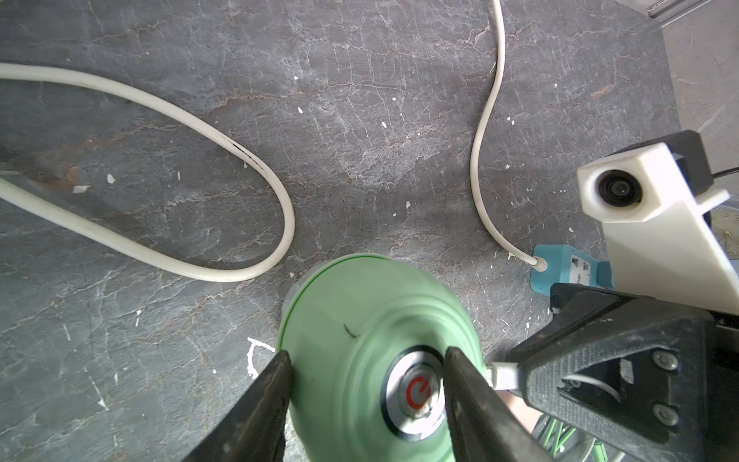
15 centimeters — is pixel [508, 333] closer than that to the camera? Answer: no
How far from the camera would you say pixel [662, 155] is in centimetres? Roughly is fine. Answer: 13 centimeters
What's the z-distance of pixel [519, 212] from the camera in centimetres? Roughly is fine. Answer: 29 centimeters
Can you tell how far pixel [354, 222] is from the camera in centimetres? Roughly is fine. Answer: 21 centimeters
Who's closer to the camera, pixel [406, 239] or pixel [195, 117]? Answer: pixel [195, 117]
